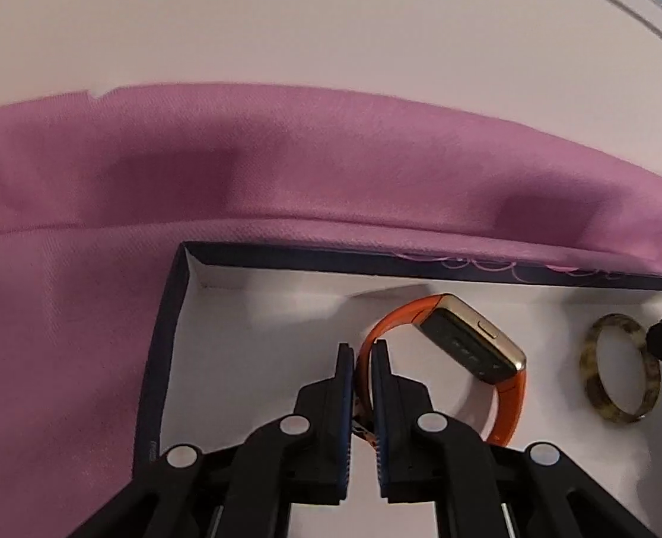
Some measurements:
**checking depth order, the point at (138, 369) or the point at (583, 232) nearer the camera?**
point at (138, 369)

**Camera-wise, the point at (486, 251) or the point at (449, 191), which is closer?**
point at (486, 251)

**distance from the point at (583, 232) to the point at (636, 149)? Give it in centimetres. Number only.**
7.8

**the depth at the point at (557, 343)? Give it in centimetres. Number only.**
15.1

**Could you estimate how far the point at (636, 149) is from the camera? Give it in centimetres. Number only.**
18.1

